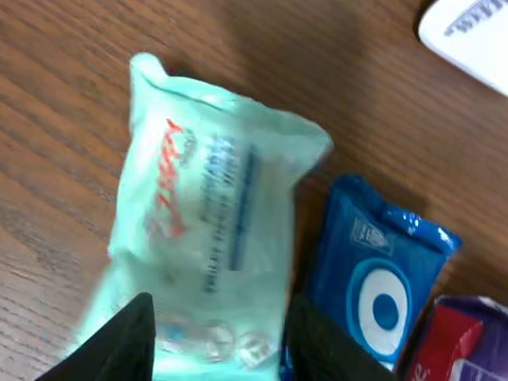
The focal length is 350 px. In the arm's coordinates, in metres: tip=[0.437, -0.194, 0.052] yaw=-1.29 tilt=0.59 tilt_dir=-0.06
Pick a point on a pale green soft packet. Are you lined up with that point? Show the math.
Pale green soft packet: at (201, 242)
Going straight down, the gripper lands at: (199, 293)
Error right in the image ~ 0.000 m
Error up in the image ~ 0.018 m
Image right, in the arm's axes = (cos(yaw), sin(yaw)) = (cos(-1.29), sin(-1.29)) = (0.277, -0.961)
Image up, in the arm's axes = (-sin(yaw), cos(yaw)) = (0.961, 0.277)
Move = error right * image right + error up * image up = 0.000 * (0.277, -0.961) + 0.018 * (0.961, 0.277) = (0.017, 0.005) m
New position = tip + move = (0.437, -0.194) + (0.017, 0.005) = (0.454, -0.189) m
Distance to move = sqrt(0.017**2 + 0.005**2) = 0.018 m
Lined up (within 0.02 m)? 0.018 < 0.02, so yes
